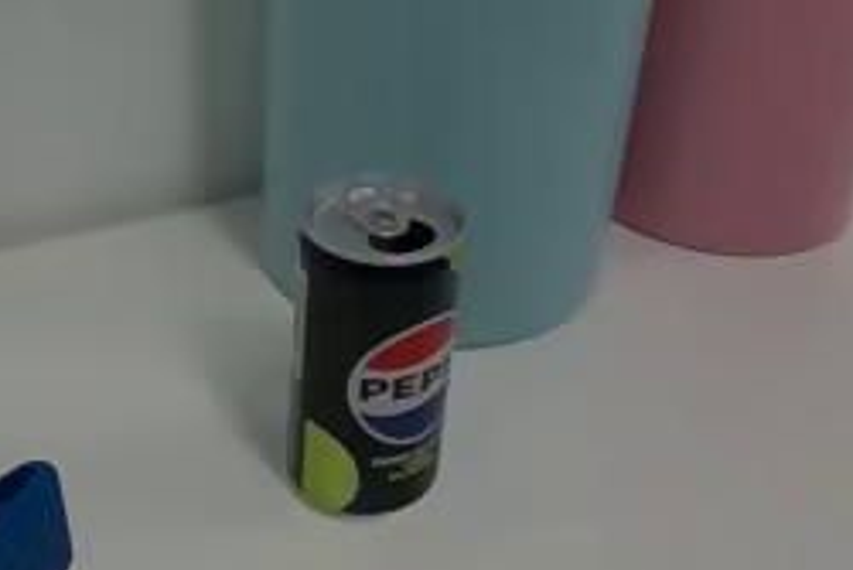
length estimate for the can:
11.0 centimeters
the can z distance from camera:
40.4 centimeters
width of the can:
5.1 centimeters
